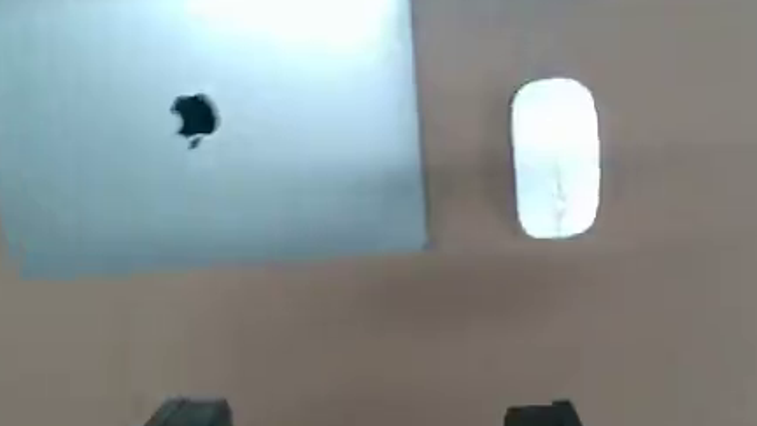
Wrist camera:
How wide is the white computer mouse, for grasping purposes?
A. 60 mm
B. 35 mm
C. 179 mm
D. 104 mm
A.
